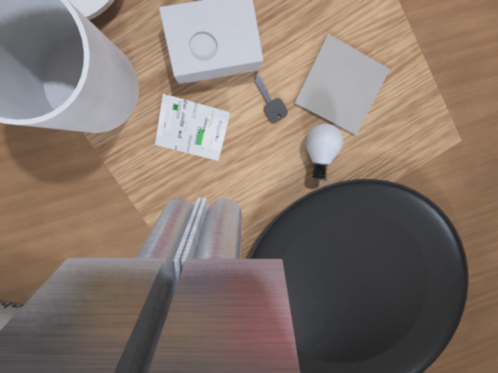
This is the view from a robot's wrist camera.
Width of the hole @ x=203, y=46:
2.5 cm
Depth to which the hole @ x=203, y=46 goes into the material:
0.3 cm
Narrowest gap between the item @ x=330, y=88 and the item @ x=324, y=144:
1.0 cm
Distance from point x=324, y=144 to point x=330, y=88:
6.7 cm
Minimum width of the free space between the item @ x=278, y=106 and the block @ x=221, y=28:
0.5 cm
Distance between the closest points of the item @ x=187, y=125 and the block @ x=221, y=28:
1.5 cm
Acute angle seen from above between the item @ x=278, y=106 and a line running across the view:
58 degrees
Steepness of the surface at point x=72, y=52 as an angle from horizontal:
0 degrees
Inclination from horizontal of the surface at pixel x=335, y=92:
0 degrees
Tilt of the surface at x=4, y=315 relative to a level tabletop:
70 degrees
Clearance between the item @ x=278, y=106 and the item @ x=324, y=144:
2.9 cm
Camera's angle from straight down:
10 degrees
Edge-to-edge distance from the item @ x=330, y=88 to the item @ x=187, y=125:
6.7 cm
